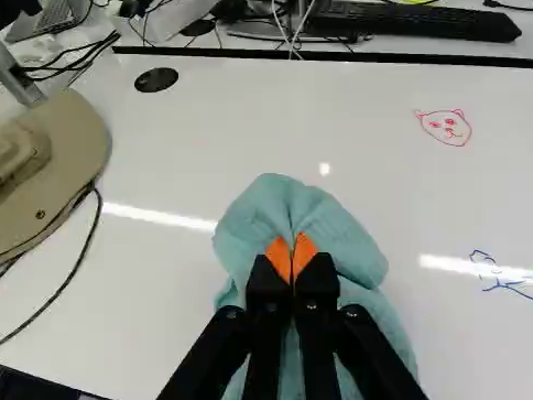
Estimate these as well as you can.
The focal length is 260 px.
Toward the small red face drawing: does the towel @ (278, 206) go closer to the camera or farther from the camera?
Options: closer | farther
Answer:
farther
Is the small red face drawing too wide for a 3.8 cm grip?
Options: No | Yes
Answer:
Yes
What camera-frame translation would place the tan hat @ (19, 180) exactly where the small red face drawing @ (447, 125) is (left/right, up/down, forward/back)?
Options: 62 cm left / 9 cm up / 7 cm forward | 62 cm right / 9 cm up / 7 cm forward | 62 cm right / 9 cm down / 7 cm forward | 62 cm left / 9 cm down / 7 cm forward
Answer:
62 cm right / 9 cm up / 7 cm forward
